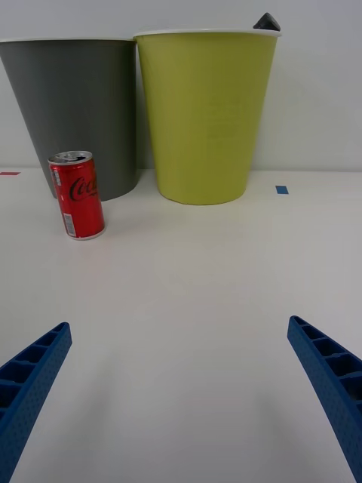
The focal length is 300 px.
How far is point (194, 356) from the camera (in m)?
0.237
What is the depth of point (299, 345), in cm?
14.2
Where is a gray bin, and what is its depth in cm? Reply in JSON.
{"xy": [80, 113], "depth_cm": 41.3}
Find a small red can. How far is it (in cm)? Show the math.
Position in the image: (76, 194)
Endpoints: (68, 152), (88, 237)
Span in pixels = sqrt((88 - 68)^2 + (237 - 152)^2) = 87 px
Real span ≈ 11.0 cm
Depth = focal length * real span / span in pixels = 300 * 11.0 / 87 = 37.9 cm
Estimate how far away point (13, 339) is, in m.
0.254
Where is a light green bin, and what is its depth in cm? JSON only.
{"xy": [206, 113], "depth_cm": 39.3}
